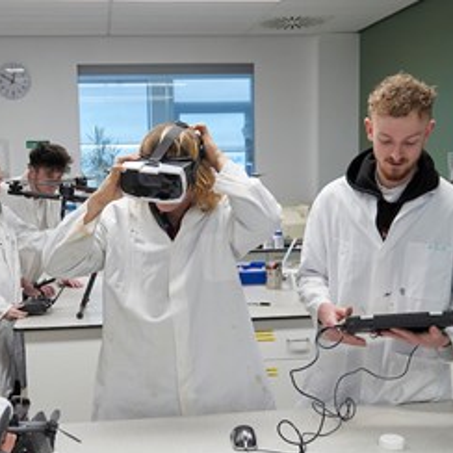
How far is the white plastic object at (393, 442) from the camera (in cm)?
166.5
